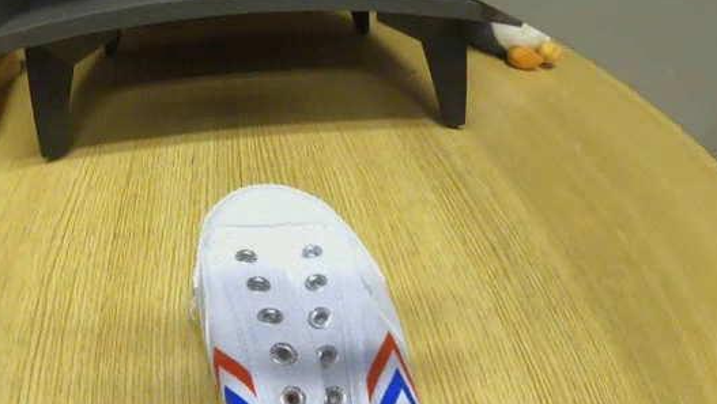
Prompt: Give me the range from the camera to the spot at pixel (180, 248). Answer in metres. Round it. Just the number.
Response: 0.22

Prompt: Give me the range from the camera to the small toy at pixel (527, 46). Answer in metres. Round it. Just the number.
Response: 0.47

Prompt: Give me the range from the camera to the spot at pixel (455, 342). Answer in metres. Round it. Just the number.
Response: 0.19

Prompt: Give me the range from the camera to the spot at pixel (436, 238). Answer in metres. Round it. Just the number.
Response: 0.25

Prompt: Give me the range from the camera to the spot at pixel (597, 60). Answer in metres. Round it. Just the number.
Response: 0.19

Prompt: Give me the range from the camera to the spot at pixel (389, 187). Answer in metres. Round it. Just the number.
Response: 0.28

